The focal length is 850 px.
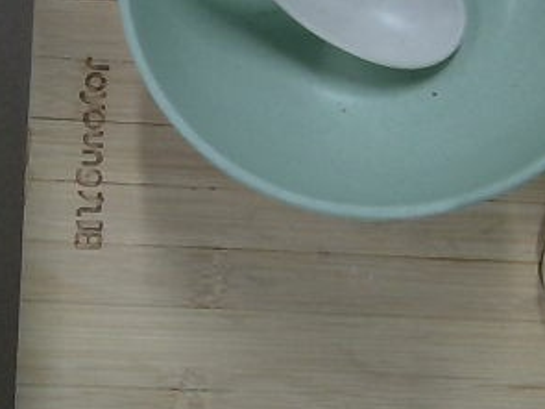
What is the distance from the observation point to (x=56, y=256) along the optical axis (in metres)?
0.32

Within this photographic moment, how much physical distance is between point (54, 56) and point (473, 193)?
172 millimetres

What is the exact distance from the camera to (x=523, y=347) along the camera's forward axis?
34.2 centimetres

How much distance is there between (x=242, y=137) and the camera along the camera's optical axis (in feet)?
0.76

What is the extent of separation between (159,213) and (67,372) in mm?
69

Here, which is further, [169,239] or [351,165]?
[169,239]

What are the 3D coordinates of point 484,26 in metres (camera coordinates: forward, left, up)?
(0.253, -0.063, 0.053)

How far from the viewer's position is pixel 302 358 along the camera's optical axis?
332mm

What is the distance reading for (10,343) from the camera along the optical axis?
1.075 feet

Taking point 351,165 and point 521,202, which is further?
point 521,202

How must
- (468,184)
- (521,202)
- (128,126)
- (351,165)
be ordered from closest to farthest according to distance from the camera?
(468,184)
(351,165)
(128,126)
(521,202)

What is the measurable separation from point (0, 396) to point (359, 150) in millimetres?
178

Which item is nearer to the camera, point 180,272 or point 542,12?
point 542,12

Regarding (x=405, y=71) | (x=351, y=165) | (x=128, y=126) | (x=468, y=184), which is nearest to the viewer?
(x=468, y=184)

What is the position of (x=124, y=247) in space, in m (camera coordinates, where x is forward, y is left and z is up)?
(0.319, 0.055, -0.016)

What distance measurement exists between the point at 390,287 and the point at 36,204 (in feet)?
0.45

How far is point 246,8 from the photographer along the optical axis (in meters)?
0.26

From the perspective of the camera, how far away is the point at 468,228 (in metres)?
0.33

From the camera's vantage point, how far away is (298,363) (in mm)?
332

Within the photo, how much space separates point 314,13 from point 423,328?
14.4 cm

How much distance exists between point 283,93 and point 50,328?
132 millimetres

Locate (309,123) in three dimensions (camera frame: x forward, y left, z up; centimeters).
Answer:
(25.4, -1.1, 2.4)

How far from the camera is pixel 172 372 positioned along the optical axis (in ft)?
1.07
